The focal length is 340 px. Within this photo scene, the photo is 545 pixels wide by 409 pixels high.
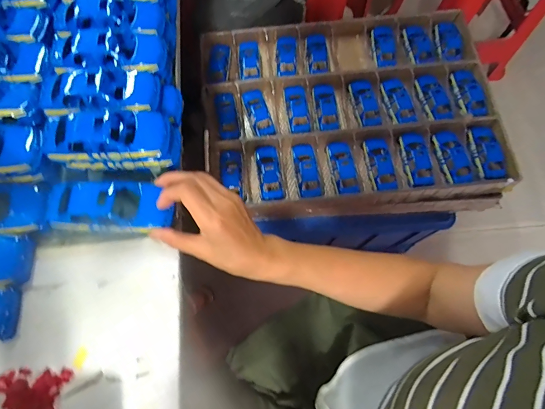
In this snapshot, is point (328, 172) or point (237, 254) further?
point (328, 172)

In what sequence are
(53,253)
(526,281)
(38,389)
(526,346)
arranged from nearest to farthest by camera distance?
(526,346)
(526,281)
(38,389)
(53,253)

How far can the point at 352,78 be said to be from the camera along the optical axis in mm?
793

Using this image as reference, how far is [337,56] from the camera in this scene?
861mm

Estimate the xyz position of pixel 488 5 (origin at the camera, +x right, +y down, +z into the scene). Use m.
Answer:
(0.941, -0.875, 1.521)

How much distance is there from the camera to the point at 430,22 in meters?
0.865

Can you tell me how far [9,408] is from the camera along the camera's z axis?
0.300 metres

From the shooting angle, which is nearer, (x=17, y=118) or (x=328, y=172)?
(x=17, y=118)

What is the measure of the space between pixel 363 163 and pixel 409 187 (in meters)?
0.109

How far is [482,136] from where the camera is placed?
77.6 centimetres

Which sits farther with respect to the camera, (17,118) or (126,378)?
(17,118)

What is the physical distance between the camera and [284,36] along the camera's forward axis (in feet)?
2.761

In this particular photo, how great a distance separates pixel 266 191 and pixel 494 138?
52.1 cm

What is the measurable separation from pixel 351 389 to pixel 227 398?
164mm

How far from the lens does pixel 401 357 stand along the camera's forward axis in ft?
1.414

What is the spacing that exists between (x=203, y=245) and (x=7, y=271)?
204 millimetres

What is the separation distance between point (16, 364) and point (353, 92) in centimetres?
77.8

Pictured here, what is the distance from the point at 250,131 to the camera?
0.788 m

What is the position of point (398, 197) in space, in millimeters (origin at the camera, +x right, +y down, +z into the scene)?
(266, -15, 732)

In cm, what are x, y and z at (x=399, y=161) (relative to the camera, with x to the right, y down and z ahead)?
(28.0, -9.5, 76.2)

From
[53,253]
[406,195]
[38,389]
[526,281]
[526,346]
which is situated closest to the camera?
[526,346]

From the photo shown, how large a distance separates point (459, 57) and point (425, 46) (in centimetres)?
8.8

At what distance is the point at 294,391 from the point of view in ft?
1.630
